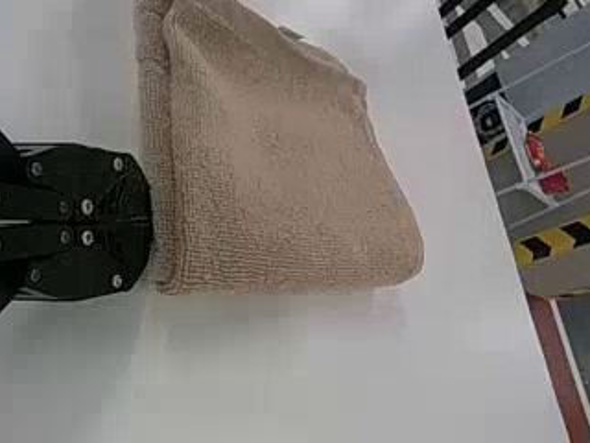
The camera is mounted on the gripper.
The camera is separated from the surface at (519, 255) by 2.06 m.
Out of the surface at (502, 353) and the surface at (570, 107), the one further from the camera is the surface at (570, 107).
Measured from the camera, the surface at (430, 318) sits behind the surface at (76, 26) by 0.10 m.
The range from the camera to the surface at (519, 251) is 2.05 m.
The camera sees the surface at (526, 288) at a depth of 2.43 m.
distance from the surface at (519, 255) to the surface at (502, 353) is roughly 1.93 m
